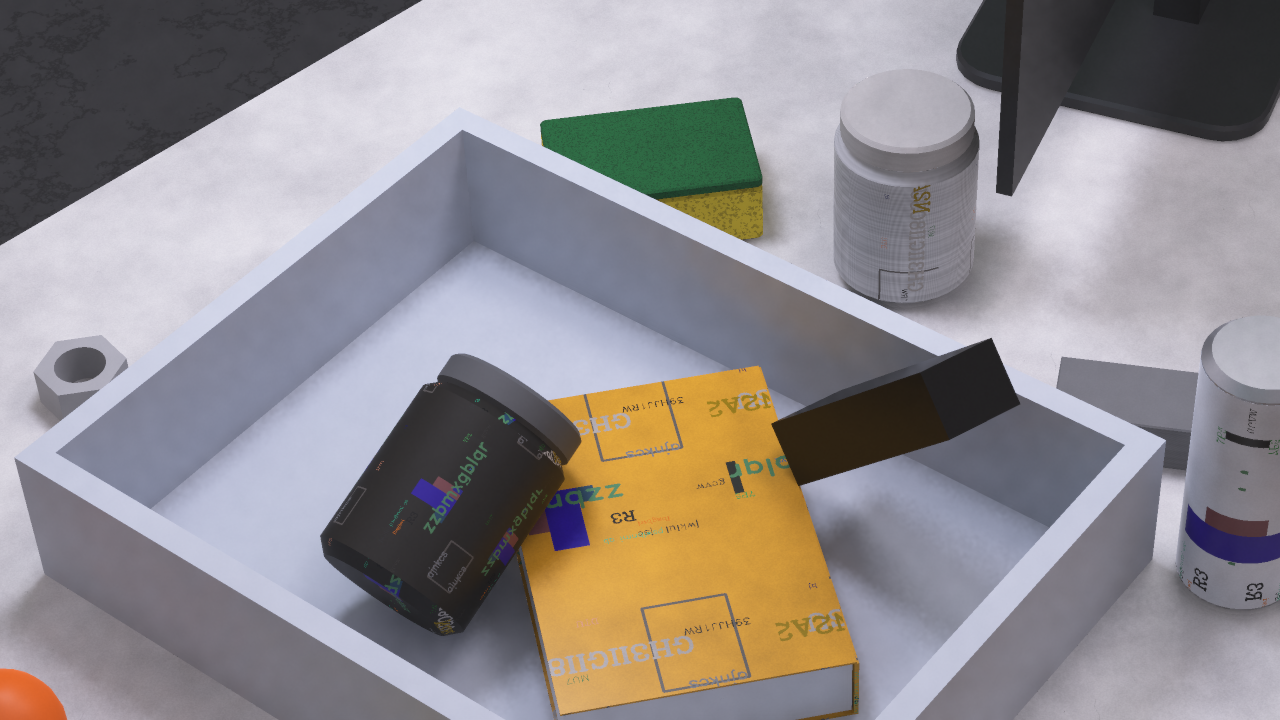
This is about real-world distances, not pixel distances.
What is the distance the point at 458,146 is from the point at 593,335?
0.114m

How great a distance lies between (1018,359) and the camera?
1423 mm

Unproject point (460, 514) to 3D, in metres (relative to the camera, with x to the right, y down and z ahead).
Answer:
(-0.076, 0.065, 1.255)

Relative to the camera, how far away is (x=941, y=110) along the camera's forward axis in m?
1.406

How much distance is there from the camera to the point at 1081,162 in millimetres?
1529

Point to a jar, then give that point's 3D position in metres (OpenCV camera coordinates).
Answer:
(451, 494), at (-0.080, 0.057, 1.255)

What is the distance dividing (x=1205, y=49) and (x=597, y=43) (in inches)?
12.87

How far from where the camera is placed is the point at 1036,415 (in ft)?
4.261

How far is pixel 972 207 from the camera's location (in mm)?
1431

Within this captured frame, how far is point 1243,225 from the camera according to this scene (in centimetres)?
148.8

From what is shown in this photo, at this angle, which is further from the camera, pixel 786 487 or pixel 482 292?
pixel 482 292

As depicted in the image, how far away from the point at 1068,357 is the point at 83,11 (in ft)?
5.865

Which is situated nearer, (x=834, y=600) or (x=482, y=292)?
(x=834, y=600)

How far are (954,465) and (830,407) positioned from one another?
0.105 metres

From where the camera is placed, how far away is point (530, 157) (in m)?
1.431

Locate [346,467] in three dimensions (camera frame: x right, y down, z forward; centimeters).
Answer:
(-13.7, 5.0, 138.3)

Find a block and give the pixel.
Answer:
(896, 413)

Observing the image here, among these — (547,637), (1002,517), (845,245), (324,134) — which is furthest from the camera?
(324,134)

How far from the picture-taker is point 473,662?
1.293 meters
